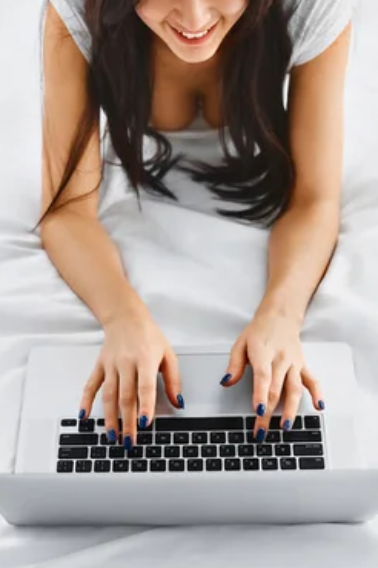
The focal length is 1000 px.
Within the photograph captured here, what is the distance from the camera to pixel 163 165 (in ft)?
4.14

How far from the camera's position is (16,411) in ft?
3.37

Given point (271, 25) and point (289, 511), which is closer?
point (289, 511)

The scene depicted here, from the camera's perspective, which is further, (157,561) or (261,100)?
(261,100)

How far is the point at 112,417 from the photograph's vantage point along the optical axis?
3.10 ft

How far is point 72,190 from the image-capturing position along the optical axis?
1.19m

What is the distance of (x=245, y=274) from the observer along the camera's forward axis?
1.14m

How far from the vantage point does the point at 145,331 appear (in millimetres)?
1011

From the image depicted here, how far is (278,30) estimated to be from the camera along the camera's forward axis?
115 centimetres

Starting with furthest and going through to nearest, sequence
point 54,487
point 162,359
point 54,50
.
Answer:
point 54,50
point 162,359
point 54,487

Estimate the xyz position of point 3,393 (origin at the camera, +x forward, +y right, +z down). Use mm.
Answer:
(1045, -193, 114)

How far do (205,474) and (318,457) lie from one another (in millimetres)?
155

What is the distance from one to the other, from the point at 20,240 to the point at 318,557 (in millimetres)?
528

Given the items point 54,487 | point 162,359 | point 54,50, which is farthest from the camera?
point 54,50

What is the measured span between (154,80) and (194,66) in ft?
0.22

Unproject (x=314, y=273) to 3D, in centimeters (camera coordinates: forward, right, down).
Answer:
(112, 14, -1)

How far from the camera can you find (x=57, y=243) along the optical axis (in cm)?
117

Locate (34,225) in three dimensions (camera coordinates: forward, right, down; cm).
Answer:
(123, -19, -7)

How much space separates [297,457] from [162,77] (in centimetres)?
57

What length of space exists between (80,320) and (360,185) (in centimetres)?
39

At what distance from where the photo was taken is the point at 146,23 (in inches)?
42.3

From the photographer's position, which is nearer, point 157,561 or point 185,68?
point 157,561

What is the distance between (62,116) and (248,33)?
242 mm
